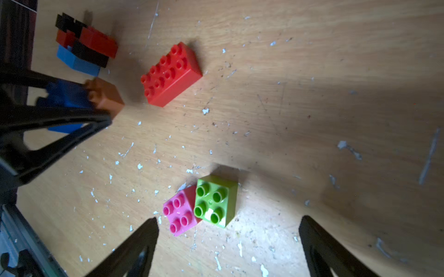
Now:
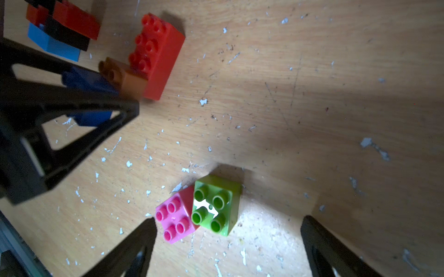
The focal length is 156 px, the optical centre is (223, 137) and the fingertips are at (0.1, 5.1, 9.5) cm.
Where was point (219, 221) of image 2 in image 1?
[217, 214]
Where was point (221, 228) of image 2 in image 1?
[219, 220]
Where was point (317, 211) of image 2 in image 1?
[303, 205]
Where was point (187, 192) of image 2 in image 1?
[190, 190]
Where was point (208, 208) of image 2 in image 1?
[208, 202]
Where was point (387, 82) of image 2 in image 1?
[357, 94]
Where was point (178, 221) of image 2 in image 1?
[182, 215]
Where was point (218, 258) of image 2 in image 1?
[217, 251]
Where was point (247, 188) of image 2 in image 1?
[243, 186]
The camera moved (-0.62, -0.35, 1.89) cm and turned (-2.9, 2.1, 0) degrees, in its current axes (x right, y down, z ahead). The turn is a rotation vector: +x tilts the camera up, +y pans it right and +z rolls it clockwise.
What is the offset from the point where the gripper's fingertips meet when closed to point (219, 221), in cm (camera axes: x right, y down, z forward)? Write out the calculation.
Same point in image 1: (217, 214)
Lens distortion: small, but non-square pixels can throw off triangulation
Estimated depth ~ 10.6 cm
Right of the camera ~ -0.3 cm
Down from the camera ~ 5.4 cm
From the fingertips = (right, down, depth) - fingertips = (-0.3, 5.4, 10.6) - (0.1, 5.1, 9.5) = (-0.4, 0.3, 1.1) cm
Between the fingers? maybe
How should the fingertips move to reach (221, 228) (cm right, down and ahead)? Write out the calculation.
Same point in image 1: (219, 220)
Lens distortion: small
With the camera's turn undone = (219, 220) rotated by (2.9, -2.1, 0) degrees = (213, 210)
Disparity in y = 210 - 228 = -18 px
Pixels from centre = 210 - 137 = 73 px
Depth = (focal length * move down - pixels from centre * move ahead) / disparity = (156 * (-0.35) - 73 * 1.89) / (-18) = (-54.6 - 137.97) / (-18) = -192.57 / (-18) = 10.7 cm
Right of the camera ~ -0.2 cm
Down from the camera ~ 5.9 cm
From the fingertips = (right, down, depth) - fingertips = (-0.2, 5.9, 10.7) - (0.1, 5.1, 9.5) = (-0.3, 0.8, 1.2) cm
Between the fingers? maybe
